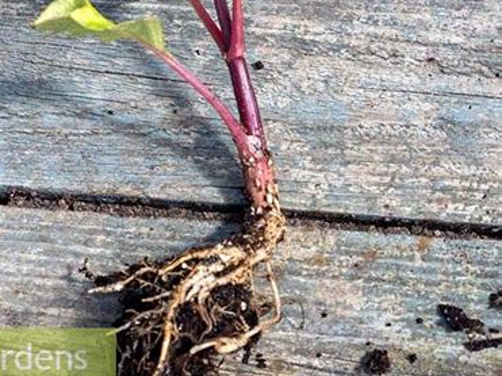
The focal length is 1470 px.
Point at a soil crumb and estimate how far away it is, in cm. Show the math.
Position in the image: (459, 319)
Edge pixels: (437, 309), (482, 330)
Apparent size = √((482 − 437)² + (330 − 309)²) = 50 px
Real size ≈ 1.6 cm
Depth = focal length × real size / apparent size = 1470 × 1.6 / 50 = 47.0 cm
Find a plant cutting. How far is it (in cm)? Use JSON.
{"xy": [223, 271], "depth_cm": 47.9}
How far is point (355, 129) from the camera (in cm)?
50.5
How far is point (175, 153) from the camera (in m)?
0.507
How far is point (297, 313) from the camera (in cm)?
48.6
